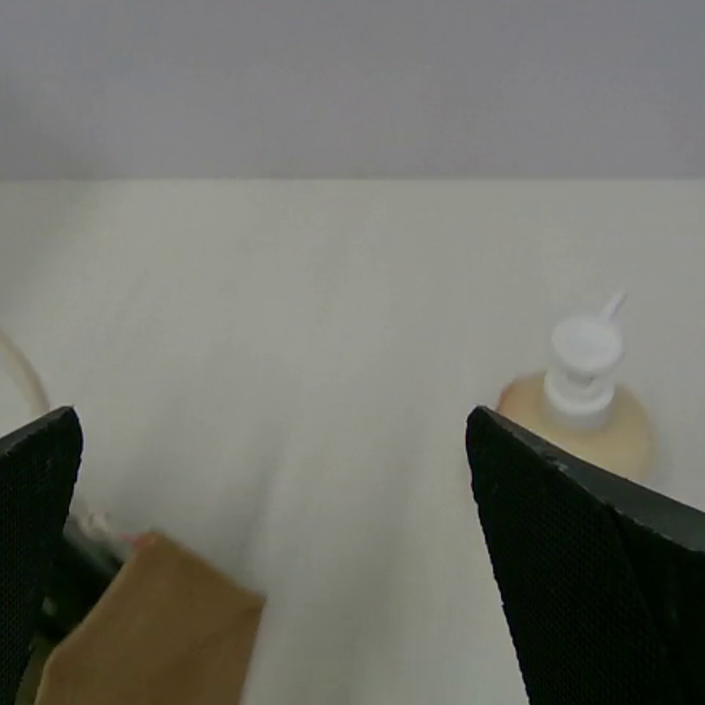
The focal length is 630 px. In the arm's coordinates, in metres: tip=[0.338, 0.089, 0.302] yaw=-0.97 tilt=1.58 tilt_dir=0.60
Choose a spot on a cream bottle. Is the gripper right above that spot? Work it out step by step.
Cream bottle: at (570, 405)
Spot straight below the gripper: (407, 681)
Error right in the image ≈ 0.100 m
Error up in the image ≈ 0.077 m
Image right, in the arm's axes = (cos(yaw), sin(yaw)) = (cos(-0.97), sin(-0.97)) = (0.565, -0.825)
Image up, in the arm's axes = (-sin(yaw), cos(yaw)) = (0.825, 0.565)
Move = error right · image right + error up · image up = 0.100 · (0.565, -0.825) + 0.077 · (0.825, 0.565) = (0.120, -0.039) m
New position = tip + move = (0.338, 0.089) + (0.120, -0.039) = (0.458, 0.050) m
Distance to move = √(0.120² + (-0.039)²) = 0.126 m
Lined up (within 0.02 m)? 0.126 ≥ 0.02, so no
